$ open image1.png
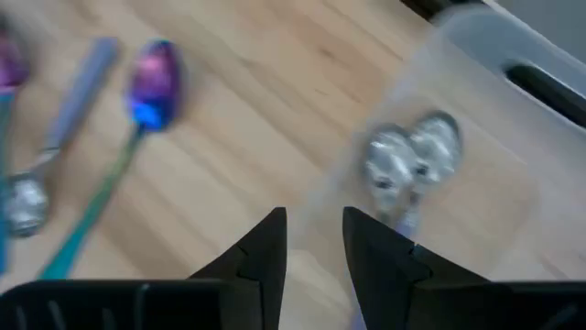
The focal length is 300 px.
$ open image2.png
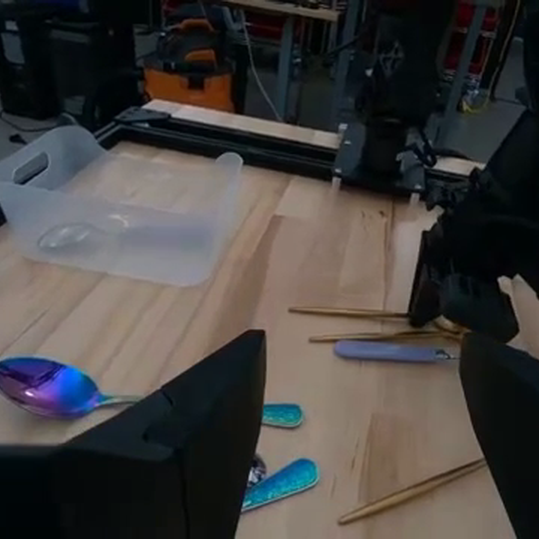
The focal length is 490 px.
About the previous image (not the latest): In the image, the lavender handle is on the left.
